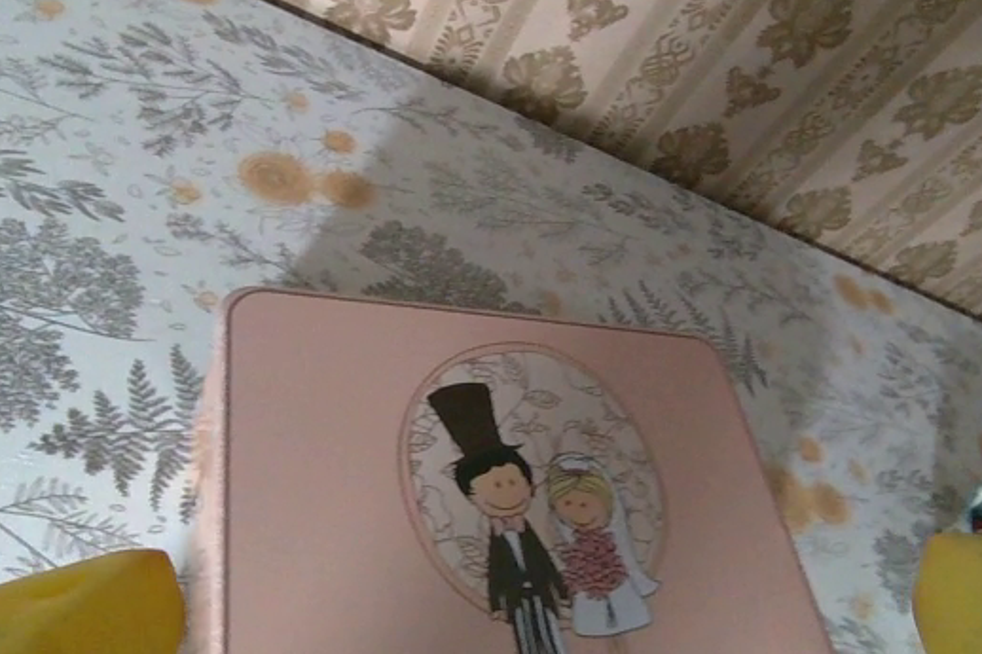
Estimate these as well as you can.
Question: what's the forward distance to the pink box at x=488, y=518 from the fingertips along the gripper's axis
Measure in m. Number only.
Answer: 0.138

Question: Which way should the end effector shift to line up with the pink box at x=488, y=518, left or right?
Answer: left

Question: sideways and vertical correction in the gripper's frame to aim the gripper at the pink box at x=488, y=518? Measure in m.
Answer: 0.018 left, 0.112 down

